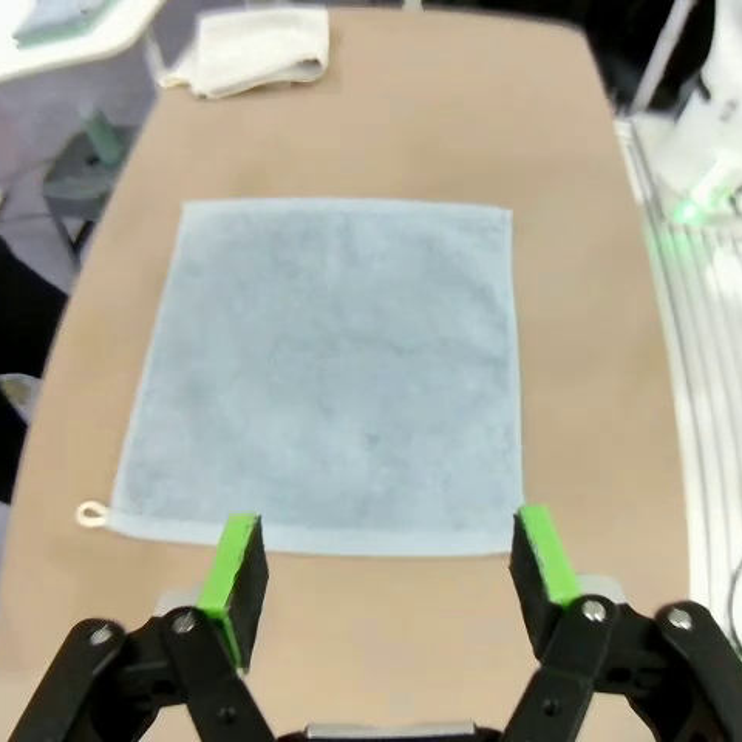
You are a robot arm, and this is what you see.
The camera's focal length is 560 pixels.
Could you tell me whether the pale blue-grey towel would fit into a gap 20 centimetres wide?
No.
